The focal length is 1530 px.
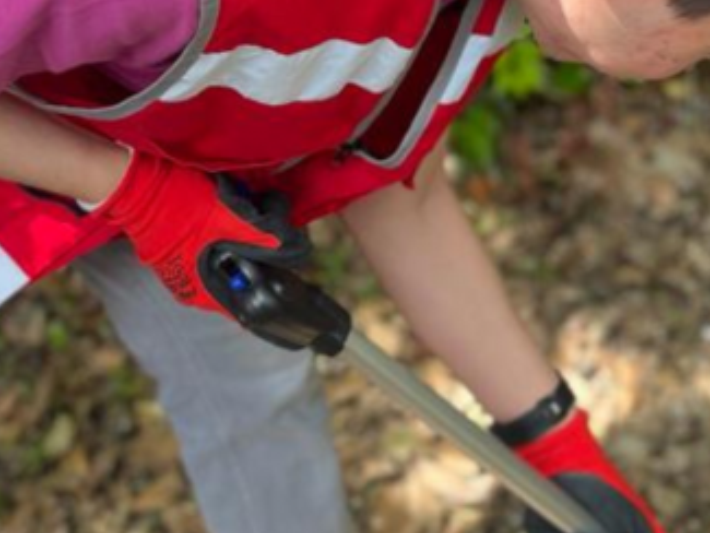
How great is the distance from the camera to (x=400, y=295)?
248 cm

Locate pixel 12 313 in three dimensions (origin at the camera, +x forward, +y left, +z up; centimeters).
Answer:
(346, 76, -10)

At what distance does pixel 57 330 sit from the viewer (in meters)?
3.44

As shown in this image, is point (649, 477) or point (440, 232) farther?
point (649, 477)

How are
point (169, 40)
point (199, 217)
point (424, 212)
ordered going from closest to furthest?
point (169, 40) < point (199, 217) < point (424, 212)

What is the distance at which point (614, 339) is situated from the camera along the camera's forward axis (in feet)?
11.0

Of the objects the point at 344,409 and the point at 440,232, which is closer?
the point at 440,232

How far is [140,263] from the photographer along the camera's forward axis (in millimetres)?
2289

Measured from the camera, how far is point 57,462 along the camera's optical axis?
3288mm

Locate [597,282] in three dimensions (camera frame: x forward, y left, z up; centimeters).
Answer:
(345, -55, -4)

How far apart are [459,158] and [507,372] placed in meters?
1.23

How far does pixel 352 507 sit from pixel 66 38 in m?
1.74

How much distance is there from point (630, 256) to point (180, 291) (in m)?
1.63

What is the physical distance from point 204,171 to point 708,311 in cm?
162

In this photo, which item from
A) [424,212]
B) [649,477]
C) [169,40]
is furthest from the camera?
[649,477]

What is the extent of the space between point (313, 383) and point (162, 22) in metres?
0.95

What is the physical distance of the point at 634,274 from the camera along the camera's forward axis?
346 cm

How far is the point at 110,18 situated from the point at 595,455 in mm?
1240

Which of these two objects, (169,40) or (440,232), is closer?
(169,40)

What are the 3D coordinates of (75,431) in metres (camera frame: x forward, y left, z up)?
(3.33, 0.60, -0.35)

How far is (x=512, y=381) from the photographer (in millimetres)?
2480

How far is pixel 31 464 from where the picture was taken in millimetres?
3272

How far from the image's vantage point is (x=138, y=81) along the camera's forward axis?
185cm
